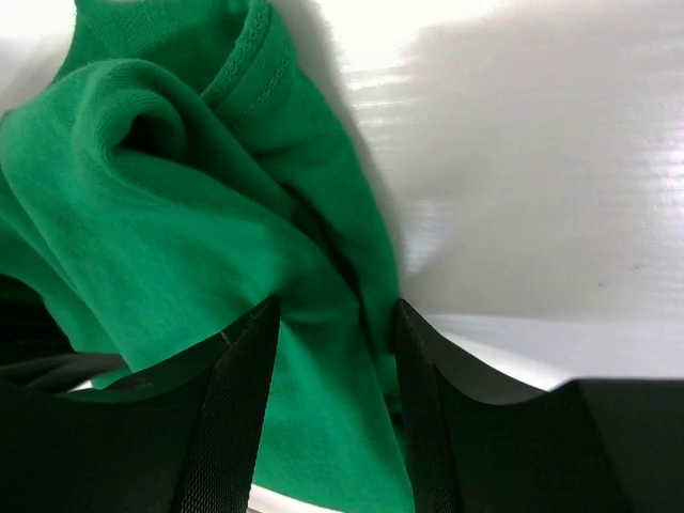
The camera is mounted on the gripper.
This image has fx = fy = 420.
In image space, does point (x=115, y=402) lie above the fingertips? No
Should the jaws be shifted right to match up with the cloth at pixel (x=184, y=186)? No
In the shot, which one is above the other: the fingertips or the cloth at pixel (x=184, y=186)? The cloth at pixel (x=184, y=186)
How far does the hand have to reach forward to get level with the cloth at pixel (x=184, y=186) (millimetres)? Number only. 9
